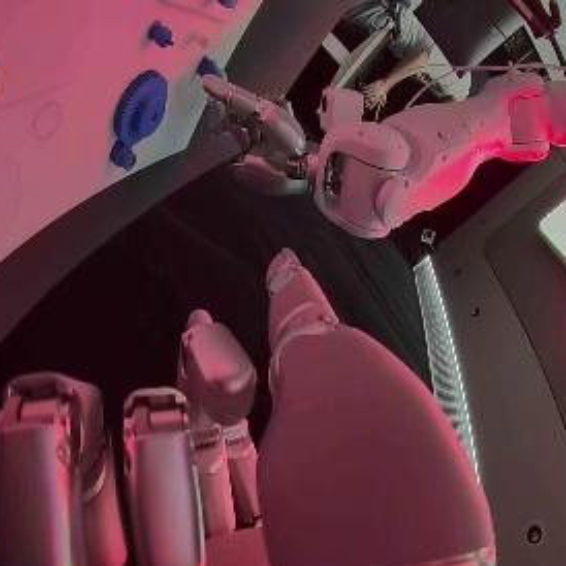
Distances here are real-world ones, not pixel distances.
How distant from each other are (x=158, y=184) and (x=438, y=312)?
2457 millimetres

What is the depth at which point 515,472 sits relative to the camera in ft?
3.317

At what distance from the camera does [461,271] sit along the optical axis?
7.660 feet

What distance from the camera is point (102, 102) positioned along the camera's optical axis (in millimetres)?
185

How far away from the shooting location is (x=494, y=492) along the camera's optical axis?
1.037m

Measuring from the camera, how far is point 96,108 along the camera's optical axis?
0.600 feet

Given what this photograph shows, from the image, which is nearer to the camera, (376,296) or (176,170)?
(176,170)

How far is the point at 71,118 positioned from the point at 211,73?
0.165 m

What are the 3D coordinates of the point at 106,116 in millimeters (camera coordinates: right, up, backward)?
(-146, 121, -200)

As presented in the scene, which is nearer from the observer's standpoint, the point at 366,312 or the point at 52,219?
the point at 52,219

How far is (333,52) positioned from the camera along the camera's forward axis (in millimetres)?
1520

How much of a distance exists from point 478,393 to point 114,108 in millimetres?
2036

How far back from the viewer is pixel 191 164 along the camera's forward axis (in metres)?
0.483

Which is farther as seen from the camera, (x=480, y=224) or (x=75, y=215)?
(x=480, y=224)

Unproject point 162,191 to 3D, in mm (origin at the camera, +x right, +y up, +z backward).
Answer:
(-197, 129, -437)

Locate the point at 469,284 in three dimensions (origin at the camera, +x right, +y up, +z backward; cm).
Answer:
(163.6, 6.6, -215.0)

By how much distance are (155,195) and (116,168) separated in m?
0.160

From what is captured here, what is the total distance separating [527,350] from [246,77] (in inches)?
76.99

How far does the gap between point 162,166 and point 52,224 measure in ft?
0.632

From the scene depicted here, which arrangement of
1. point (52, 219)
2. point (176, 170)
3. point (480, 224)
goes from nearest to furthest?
point (52, 219) → point (176, 170) → point (480, 224)

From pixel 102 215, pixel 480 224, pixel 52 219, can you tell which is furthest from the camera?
pixel 480 224

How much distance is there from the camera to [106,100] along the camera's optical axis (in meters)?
0.188

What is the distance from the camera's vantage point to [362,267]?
6.356 feet
